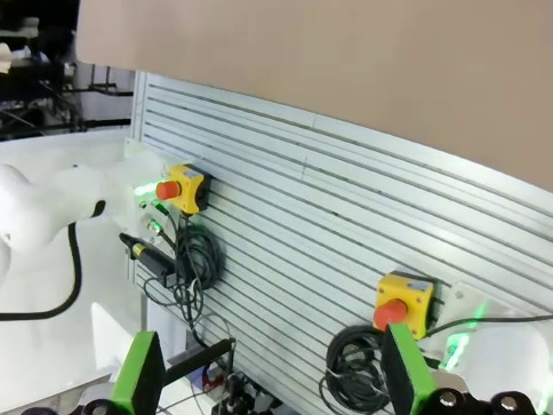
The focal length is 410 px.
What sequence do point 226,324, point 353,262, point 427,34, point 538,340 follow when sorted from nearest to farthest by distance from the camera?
point 427,34, point 538,340, point 353,262, point 226,324

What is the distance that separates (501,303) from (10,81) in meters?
3.106

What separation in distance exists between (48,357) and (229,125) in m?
1.910

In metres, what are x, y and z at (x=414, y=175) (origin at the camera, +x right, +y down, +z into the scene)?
(0.196, -0.046, 0.570)

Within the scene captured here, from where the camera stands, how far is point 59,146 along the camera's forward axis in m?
1.078

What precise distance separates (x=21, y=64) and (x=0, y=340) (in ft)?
6.381

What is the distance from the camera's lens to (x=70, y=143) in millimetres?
1101

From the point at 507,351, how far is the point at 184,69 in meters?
0.625

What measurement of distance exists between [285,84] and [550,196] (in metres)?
0.372

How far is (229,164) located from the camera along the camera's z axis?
79.9 centimetres

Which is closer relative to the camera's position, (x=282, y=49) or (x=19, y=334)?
(x=282, y=49)

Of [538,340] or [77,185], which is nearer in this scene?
[538,340]

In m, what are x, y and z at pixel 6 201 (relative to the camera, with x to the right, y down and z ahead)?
(-0.495, -0.014, 0.651)

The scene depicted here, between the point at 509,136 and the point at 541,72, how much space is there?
72 mm

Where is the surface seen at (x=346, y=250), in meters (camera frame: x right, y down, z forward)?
(0.114, 0.070, 0.666)

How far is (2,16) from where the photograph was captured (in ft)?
4.561

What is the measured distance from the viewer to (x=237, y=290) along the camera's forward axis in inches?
33.54

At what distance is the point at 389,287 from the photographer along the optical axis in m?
0.562

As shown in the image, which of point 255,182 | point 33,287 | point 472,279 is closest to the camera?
point 472,279

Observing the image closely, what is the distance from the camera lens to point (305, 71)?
493 mm

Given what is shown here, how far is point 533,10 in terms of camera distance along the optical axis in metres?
0.313

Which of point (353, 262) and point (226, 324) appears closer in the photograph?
point (353, 262)

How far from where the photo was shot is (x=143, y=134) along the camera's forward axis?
3.157 ft
